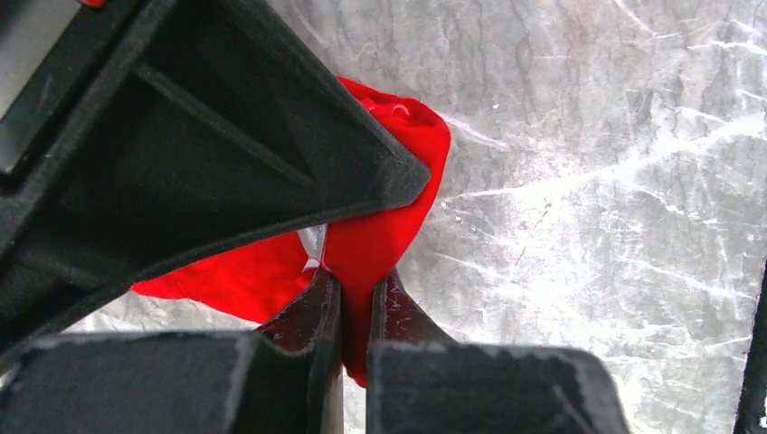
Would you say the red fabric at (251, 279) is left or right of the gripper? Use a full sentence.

To center on the red fabric at (251, 279), the arm must translate left.

